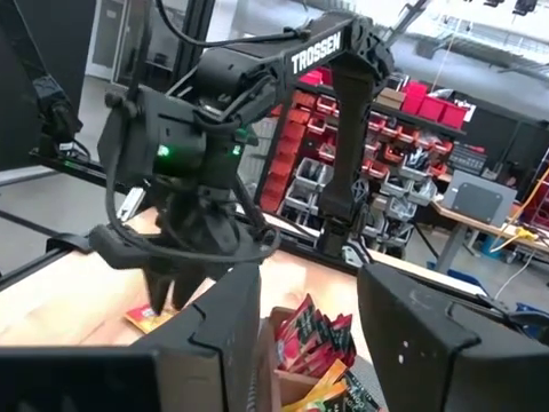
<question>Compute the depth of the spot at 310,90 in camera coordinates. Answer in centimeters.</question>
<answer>237.5 cm</answer>
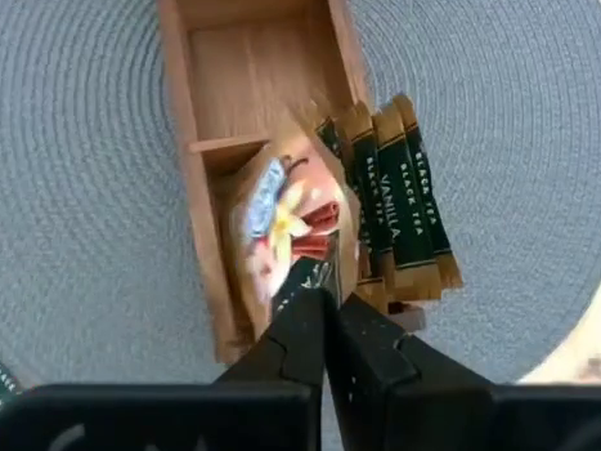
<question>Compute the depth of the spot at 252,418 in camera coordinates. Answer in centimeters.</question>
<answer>3.5 cm</answer>
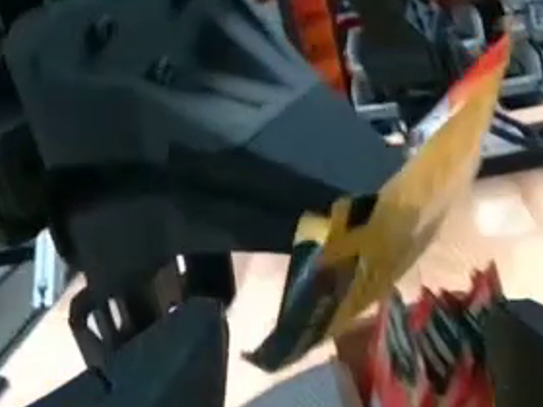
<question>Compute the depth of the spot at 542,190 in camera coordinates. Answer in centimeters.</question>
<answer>51.8 cm</answer>
